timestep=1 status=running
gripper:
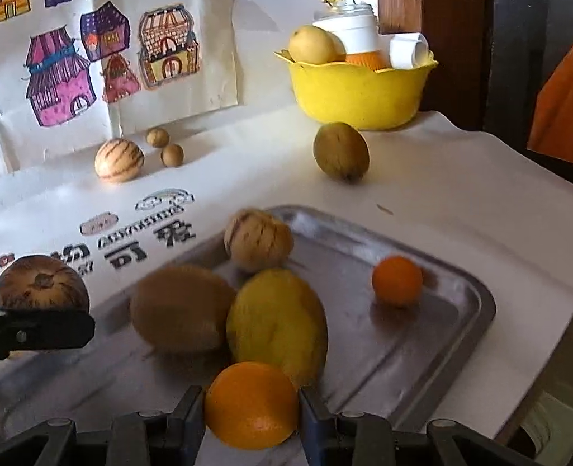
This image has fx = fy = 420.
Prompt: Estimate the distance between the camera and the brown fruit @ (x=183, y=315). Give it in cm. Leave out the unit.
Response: 21.3

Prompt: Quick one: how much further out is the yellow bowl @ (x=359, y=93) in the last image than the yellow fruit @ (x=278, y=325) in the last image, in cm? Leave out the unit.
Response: 27.6

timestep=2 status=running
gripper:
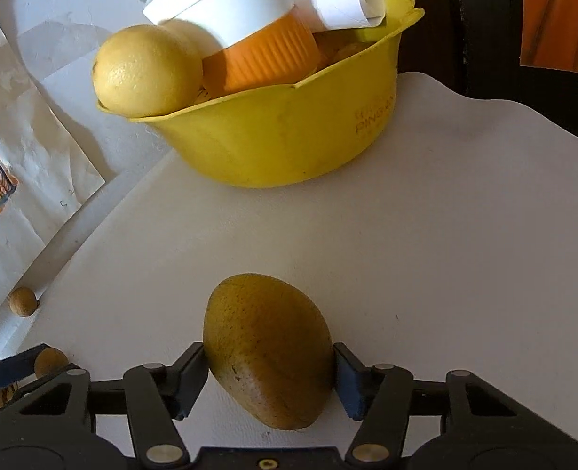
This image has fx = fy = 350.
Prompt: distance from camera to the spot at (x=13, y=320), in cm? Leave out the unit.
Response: 23.1

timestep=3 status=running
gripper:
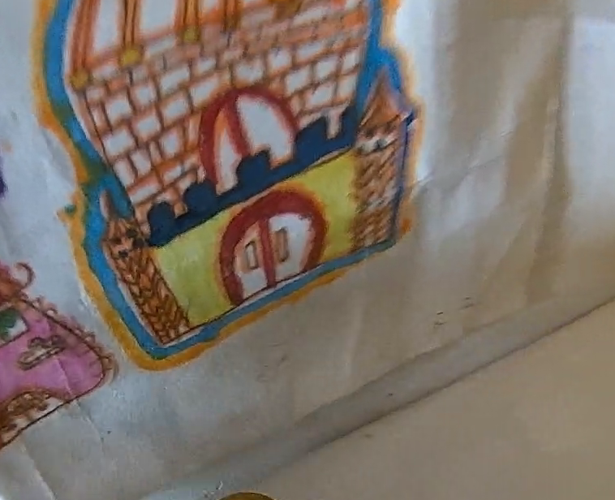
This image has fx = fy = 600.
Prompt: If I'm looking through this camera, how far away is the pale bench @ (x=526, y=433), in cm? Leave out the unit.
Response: 20.2

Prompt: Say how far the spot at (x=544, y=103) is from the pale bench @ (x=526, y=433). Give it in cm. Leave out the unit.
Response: 11.6

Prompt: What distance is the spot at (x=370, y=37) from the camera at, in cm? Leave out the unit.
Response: 12.3

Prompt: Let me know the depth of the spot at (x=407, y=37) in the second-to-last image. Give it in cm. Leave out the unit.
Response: 31.2

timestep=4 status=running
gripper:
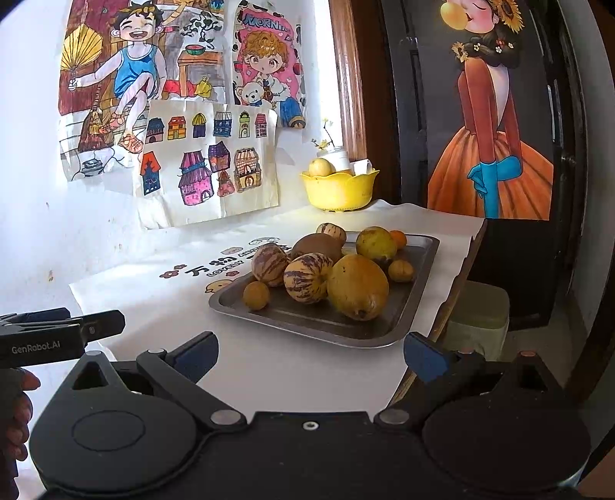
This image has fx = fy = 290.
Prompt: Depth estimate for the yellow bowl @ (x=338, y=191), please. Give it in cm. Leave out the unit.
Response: 65.8

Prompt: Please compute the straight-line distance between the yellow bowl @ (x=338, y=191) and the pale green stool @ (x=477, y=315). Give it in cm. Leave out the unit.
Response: 48.8

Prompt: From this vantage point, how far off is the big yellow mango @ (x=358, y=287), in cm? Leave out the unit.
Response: 22.7

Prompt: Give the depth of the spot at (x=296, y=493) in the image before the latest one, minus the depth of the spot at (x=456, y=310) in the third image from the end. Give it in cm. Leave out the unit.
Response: 4.0

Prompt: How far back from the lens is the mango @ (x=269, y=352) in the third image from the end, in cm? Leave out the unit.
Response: 11.1

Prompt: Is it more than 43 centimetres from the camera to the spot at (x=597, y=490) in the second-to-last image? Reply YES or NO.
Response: NO

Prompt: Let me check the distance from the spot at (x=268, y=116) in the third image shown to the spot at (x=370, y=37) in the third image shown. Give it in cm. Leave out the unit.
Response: 2.8

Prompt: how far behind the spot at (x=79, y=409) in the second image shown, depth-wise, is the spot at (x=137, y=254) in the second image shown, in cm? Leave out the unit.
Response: 18.2

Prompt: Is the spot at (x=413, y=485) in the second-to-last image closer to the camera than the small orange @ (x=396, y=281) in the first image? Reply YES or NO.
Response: YES

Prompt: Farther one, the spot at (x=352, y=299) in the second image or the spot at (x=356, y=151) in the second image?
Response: spot at (x=356, y=151) in the second image

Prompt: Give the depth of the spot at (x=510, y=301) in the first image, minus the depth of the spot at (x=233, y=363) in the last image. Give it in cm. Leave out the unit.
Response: 4.7

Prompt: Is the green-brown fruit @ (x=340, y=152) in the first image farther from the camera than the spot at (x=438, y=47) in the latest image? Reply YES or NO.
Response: NO

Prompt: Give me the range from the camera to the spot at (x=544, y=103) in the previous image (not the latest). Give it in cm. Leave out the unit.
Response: 15.9

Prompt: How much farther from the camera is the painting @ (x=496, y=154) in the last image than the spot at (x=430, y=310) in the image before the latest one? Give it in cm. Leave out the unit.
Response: 65.4

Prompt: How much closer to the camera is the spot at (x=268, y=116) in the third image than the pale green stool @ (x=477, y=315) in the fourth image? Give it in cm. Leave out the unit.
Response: 54.3

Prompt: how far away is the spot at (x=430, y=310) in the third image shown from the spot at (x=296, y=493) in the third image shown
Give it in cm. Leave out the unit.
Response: 7.7

